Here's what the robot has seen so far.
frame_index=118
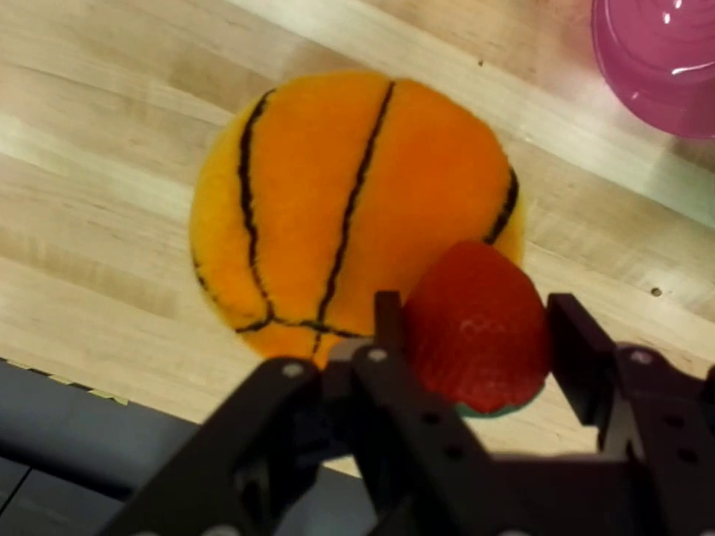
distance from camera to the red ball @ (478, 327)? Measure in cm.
About 14.0 cm from the camera.
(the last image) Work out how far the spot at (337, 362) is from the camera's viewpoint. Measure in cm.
I'd say 12.9 cm.
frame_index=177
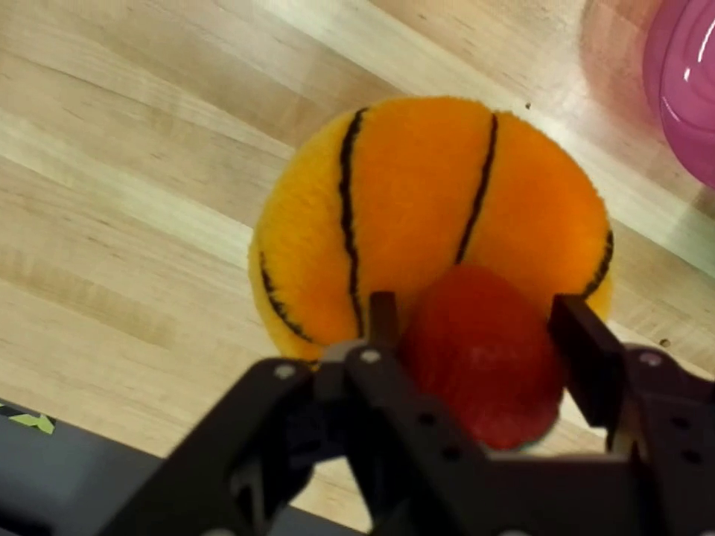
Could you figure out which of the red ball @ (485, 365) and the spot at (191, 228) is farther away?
The farther one is the spot at (191, 228).
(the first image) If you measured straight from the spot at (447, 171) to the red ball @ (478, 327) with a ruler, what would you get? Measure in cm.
Looks like 5.6 cm.
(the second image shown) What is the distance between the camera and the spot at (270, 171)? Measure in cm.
29.2 cm from the camera.
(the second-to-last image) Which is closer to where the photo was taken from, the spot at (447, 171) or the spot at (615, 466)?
It looks like the spot at (615, 466) is nearer.
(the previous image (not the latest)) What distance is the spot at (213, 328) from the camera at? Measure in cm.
It's roughly 38.2 cm from the lens.
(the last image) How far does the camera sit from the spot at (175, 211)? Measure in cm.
It's roughly 30.6 cm from the lens.
